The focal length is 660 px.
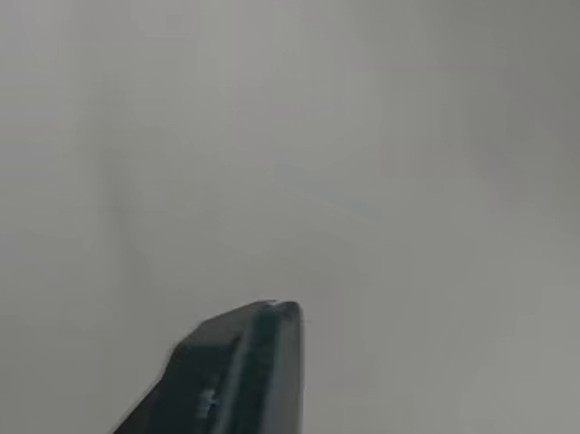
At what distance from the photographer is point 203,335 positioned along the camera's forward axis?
3.07 inches

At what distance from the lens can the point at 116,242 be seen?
6.25 inches

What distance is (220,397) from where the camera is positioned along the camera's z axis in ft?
0.219

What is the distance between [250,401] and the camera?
0.068 meters

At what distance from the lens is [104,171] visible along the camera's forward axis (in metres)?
0.167

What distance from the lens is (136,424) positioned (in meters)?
0.066
